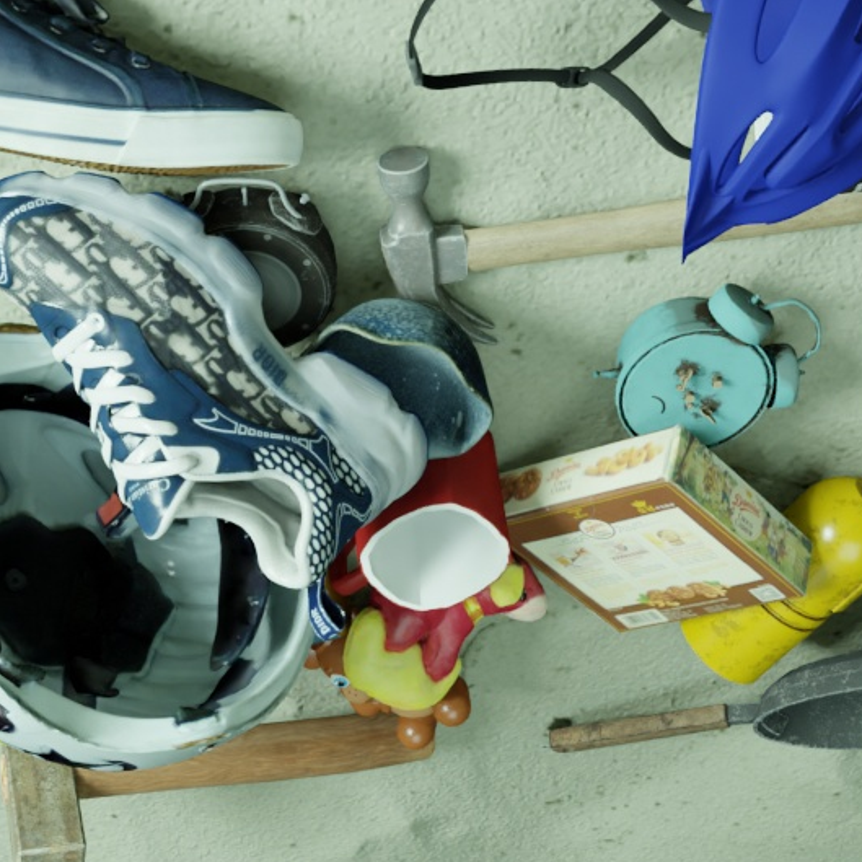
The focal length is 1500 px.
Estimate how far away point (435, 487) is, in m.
0.85
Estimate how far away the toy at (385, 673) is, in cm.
100.7
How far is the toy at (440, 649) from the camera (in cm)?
95.1
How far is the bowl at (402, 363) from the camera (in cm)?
81.5
